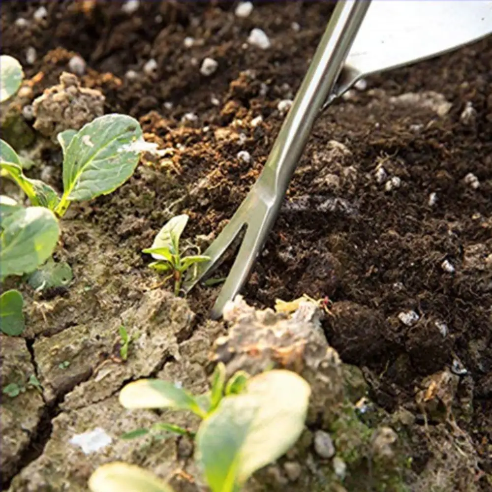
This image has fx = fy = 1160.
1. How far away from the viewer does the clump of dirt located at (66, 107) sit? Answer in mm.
526
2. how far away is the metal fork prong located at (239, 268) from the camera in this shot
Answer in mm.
462
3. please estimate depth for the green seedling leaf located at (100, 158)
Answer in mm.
474
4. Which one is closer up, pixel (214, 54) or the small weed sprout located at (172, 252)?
small weed sprout located at (172, 252)
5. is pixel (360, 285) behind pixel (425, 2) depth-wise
No.
